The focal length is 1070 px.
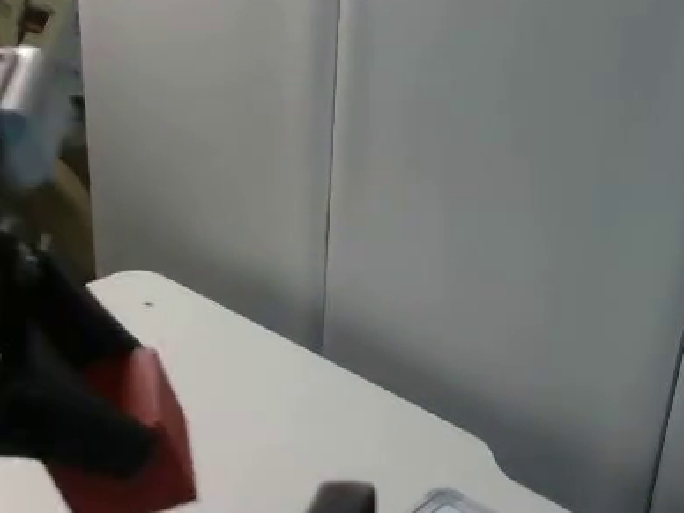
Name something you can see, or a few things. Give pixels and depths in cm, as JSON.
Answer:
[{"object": "partition wall", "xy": [563, 171], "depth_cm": 86.6}, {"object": "red cube", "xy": [141, 492], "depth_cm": 45.5}]

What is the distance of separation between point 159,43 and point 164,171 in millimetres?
148

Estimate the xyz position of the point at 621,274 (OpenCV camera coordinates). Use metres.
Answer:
(0.226, 0.014, 0.856)

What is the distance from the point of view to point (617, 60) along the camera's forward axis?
2.627 feet

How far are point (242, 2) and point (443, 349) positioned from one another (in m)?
0.394

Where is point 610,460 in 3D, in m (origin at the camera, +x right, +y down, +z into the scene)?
(0.233, 0.178, 0.918)

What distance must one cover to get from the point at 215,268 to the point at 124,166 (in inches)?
6.91

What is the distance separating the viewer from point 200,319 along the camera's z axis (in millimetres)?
1125

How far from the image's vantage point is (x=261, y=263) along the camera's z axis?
117.8 centimetres

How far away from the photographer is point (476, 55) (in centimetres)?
89.2

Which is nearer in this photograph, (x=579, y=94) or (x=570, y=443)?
(x=579, y=94)

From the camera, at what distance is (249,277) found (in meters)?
1.199

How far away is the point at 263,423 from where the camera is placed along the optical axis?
0.964 meters

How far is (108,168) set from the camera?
51.92 inches

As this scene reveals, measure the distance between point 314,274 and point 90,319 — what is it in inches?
25.95

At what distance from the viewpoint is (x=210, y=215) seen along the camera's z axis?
1.212 metres

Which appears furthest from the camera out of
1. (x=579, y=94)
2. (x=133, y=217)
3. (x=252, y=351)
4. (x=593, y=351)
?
(x=133, y=217)

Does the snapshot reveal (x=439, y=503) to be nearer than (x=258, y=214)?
Yes
